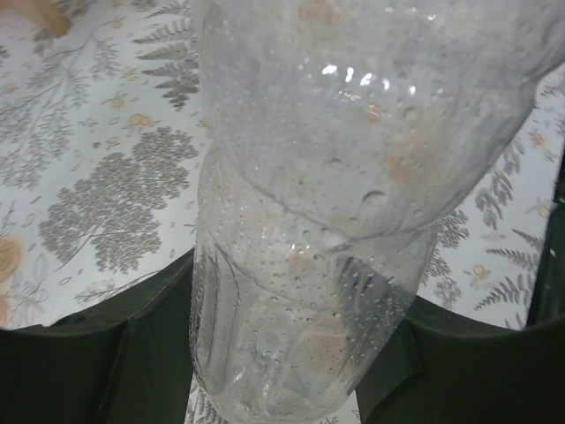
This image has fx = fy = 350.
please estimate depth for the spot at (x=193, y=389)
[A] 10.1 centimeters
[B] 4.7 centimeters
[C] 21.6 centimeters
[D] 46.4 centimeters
C
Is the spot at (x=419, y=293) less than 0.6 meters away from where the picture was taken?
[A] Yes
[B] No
A
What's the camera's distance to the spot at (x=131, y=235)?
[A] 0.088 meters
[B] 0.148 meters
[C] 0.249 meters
C
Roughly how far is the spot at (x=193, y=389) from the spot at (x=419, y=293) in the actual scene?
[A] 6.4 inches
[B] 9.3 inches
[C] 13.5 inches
A
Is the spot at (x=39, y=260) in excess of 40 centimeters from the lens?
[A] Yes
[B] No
B
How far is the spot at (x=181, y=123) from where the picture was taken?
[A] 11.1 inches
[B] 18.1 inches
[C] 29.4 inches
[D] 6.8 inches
A
